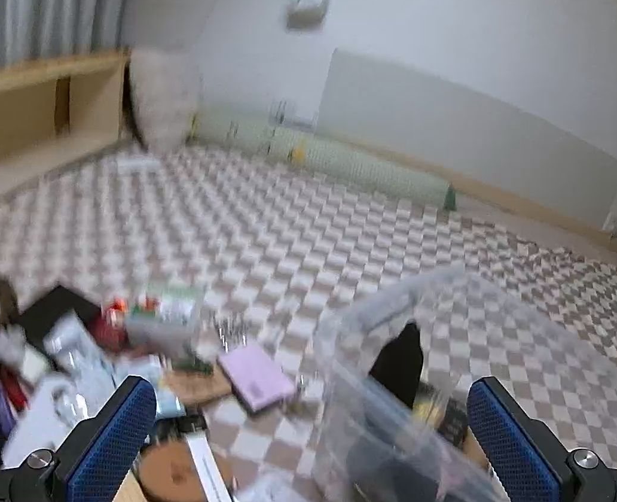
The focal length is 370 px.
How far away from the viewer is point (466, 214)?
1125 mm

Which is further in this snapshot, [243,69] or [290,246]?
[243,69]

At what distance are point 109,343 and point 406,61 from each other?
1.128 metres

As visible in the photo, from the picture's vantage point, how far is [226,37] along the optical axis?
114.0 centimetres

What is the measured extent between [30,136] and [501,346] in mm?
1385

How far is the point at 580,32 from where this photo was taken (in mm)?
823

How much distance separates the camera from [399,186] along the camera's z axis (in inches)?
43.79

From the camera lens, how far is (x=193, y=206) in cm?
84.1

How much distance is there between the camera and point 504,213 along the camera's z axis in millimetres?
1156

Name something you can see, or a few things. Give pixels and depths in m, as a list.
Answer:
- round cork disc (176,472): 0.294 m

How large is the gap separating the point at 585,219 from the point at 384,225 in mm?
876

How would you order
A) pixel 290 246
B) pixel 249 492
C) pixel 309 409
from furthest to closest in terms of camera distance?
pixel 290 246
pixel 309 409
pixel 249 492

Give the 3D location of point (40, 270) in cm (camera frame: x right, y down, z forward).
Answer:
(-48.0, 2.6, 53.5)

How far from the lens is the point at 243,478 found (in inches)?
13.20

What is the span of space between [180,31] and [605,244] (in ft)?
6.029

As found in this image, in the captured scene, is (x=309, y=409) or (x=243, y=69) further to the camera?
(x=243, y=69)

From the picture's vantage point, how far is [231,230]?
783mm

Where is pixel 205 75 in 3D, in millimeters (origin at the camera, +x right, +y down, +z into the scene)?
(-381, -656, 1223)
